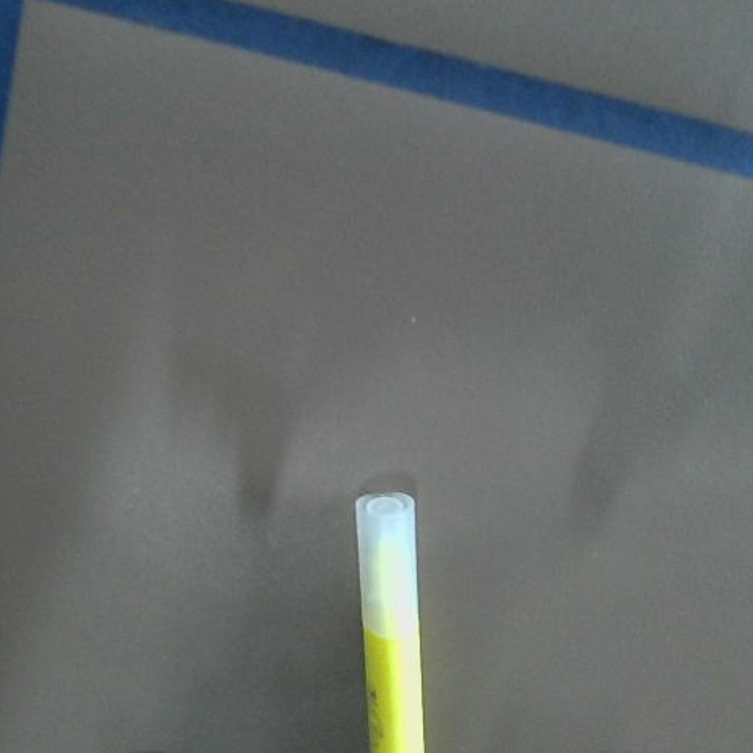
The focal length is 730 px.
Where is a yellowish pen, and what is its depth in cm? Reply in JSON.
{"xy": [387, 515], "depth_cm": 19.5}
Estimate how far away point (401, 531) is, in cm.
19.6
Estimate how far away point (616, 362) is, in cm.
19.0
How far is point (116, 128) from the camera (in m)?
0.181
